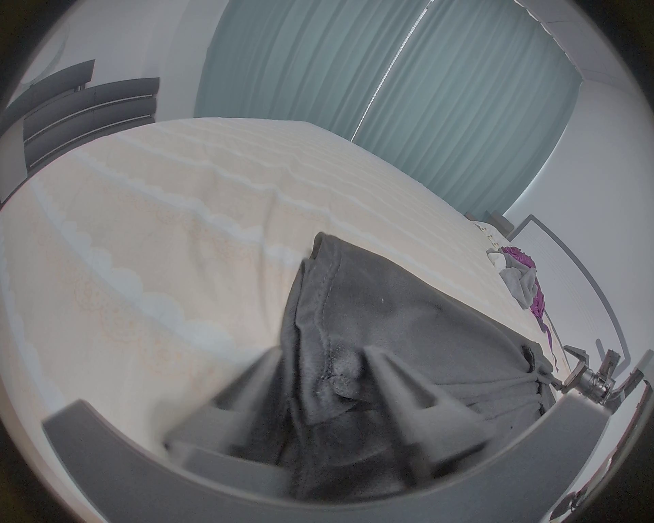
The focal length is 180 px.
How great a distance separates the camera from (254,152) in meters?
0.247

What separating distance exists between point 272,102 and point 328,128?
54.6cm

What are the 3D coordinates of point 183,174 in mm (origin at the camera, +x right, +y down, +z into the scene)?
(-143, -87, 136)

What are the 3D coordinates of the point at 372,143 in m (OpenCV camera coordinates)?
(0.376, -0.966, 1.259)

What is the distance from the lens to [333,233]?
175 mm

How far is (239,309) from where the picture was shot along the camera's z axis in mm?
86

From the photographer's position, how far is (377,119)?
44.46 inches

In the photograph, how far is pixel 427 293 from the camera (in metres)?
0.157

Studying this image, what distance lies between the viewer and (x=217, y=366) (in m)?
0.064

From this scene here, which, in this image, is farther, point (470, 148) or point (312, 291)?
point (470, 148)

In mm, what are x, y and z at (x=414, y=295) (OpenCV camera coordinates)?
(80, 30, 150)

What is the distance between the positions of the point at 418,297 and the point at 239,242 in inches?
6.15

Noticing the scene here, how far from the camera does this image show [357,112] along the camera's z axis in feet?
3.689

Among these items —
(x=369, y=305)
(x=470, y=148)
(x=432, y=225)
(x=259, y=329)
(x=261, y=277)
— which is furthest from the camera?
(x=470, y=148)

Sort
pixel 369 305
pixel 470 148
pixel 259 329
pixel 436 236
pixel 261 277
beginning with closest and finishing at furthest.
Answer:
1. pixel 259 329
2. pixel 261 277
3. pixel 369 305
4. pixel 436 236
5. pixel 470 148

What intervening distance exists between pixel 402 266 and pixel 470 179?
1.773 m

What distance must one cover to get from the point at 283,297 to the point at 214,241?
0.197ft

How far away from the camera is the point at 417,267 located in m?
0.206

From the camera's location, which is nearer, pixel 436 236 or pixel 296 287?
pixel 296 287

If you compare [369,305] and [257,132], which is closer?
[369,305]

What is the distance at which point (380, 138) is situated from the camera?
48.00 inches

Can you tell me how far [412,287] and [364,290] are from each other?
5.3 cm

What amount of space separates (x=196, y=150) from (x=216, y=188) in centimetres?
11.5
